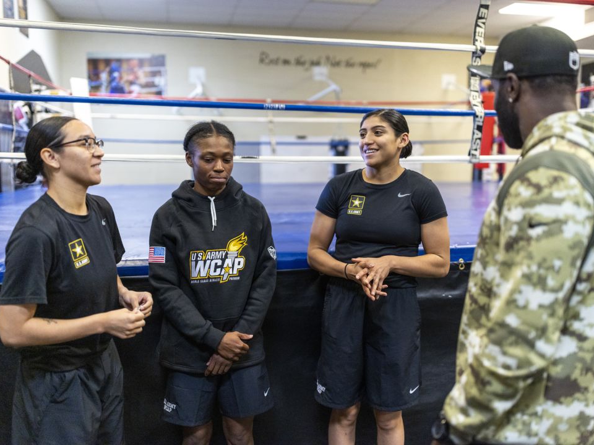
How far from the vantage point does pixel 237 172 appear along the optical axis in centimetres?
802

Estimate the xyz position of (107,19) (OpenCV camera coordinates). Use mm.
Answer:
(-3074, -3312, 8689)

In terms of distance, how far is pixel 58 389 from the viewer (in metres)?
1.38

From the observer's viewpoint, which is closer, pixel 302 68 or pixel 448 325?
pixel 448 325

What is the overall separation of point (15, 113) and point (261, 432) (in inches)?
167

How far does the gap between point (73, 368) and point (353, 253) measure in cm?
90

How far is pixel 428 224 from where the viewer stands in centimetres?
174

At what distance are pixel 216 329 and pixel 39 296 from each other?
53 cm

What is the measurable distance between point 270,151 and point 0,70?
4075 millimetres

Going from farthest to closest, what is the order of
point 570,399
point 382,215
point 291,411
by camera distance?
point 291,411 → point 382,215 → point 570,399

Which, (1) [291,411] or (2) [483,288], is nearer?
(2) [483,288]

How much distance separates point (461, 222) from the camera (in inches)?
109

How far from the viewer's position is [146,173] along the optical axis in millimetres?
8473

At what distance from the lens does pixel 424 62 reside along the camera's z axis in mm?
9552

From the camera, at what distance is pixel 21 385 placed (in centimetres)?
140

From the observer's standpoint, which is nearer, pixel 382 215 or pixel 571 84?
pixel 571 84

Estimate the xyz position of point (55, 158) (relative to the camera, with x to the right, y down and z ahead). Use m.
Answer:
(-0.64, -0.17, 1.42)

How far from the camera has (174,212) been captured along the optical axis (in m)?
1.68

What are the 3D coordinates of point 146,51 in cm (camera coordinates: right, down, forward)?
(-242, -276, 859)

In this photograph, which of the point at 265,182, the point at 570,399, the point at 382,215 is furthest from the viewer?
the point at 265,182

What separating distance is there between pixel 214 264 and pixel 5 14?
536cm

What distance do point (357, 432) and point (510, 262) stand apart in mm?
1539

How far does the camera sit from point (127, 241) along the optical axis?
2245 mm
